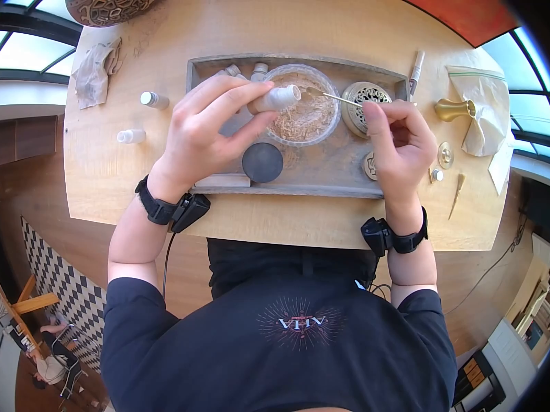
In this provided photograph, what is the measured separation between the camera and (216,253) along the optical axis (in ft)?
1.596

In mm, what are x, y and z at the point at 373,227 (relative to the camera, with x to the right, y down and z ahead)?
(144, 29, 282)

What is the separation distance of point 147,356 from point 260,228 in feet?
0.788

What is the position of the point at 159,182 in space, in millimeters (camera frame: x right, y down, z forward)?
(-131, -28, 215)

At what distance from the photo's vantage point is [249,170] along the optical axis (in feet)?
0.812

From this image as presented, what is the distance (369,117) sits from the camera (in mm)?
168

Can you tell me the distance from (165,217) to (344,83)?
308mm

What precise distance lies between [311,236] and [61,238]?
208.5 cm

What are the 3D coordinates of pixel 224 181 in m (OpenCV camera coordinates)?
(-0.065, -0.032, 0.268)

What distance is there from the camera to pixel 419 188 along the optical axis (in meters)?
0.306

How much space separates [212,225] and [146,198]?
0.396ft

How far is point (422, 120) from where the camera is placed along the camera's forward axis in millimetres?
149

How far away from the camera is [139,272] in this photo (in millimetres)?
270

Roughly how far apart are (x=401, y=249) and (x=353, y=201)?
0.343 feet

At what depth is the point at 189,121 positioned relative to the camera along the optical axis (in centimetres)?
15.8

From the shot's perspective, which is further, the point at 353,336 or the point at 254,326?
the point at 254,326

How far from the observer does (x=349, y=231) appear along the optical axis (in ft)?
1.067

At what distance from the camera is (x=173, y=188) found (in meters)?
0.219

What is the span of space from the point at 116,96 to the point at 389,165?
411 millimetres
